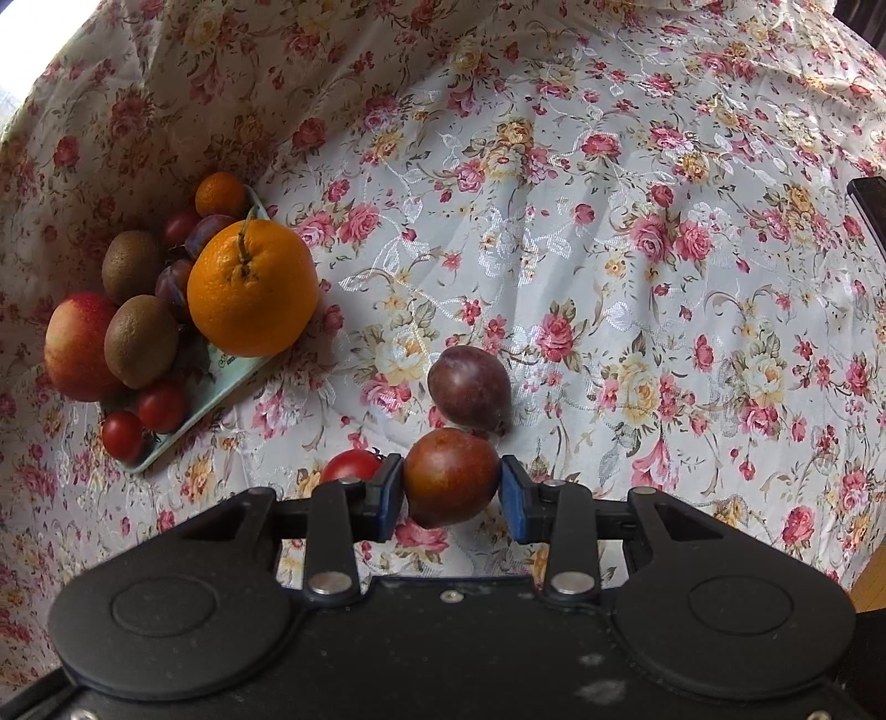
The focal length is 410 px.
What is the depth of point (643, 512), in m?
0.078
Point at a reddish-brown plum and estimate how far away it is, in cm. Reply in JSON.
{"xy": [450, 477], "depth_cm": 11.8}
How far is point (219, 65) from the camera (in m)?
0.170
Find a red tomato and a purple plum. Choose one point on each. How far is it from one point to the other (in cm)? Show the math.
Red tomato: at (350, 466), depth: about 16.9 cm
Purple plum: at (469, 391), depth: about 17.0 cm
Offset in the image plane: about 6.0 cm
Depth offset = 17.0 - 16.9 = 0.1 cm
Straight-line distance = sqrt(offset in the image plane^2 + depth offset^2) = sqrt(6.0^2 + 0.1^2) = 6.0 cm
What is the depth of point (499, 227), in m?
0.211
